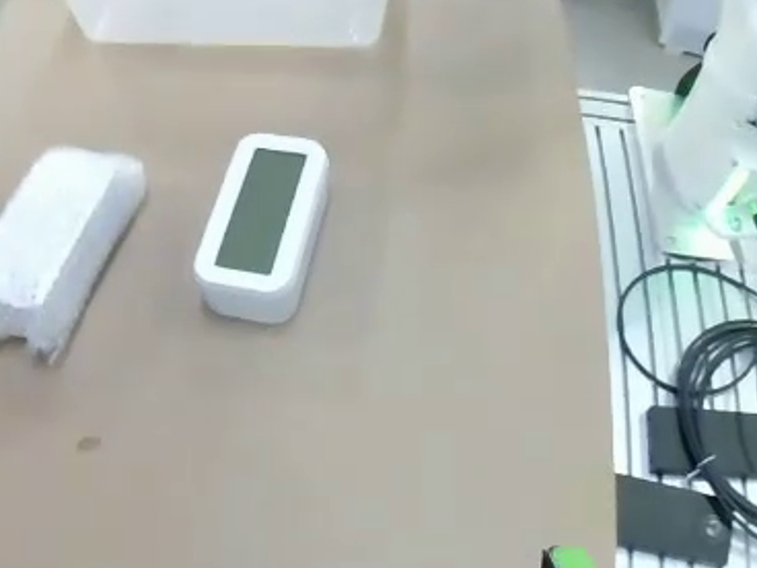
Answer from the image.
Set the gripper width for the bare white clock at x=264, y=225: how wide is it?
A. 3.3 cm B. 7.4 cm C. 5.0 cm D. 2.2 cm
B.
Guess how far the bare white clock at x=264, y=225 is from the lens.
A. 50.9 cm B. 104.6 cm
A.
